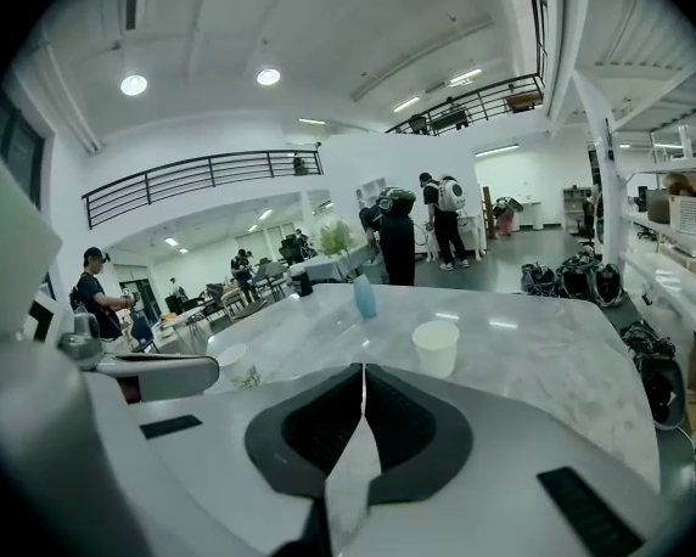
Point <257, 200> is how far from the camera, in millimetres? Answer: 4166 mm.
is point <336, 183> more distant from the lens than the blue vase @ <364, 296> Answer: Yep.
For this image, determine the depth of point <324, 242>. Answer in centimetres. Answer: 49 cm.
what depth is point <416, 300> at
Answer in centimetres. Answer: 53 cm.
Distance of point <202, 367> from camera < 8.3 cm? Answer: Nope.
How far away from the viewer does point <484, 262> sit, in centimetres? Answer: 248 cm.
